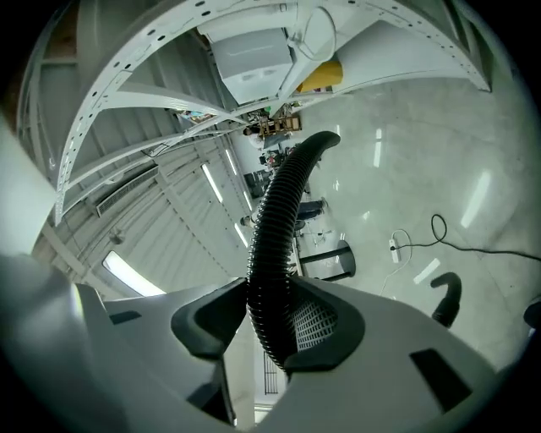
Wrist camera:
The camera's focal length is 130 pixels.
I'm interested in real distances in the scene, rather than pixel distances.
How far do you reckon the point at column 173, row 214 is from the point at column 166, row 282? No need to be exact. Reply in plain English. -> That's roughly 1.4 meters.
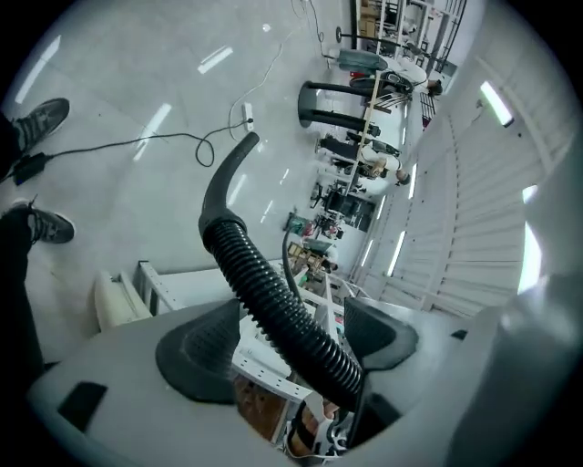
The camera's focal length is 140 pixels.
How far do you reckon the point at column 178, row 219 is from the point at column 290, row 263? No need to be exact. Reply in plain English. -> That's roughly 2.4 meters.
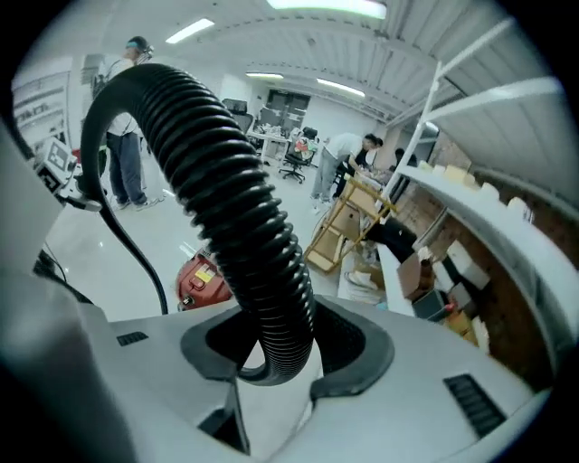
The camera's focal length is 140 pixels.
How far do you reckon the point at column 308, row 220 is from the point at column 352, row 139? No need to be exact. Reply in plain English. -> That's roughly 1.5 meters.
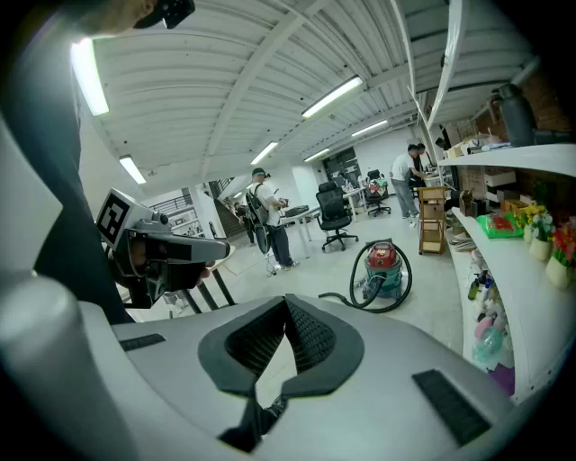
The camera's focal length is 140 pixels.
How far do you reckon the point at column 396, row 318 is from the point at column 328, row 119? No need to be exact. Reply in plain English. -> That's roughly 4.5 meters.
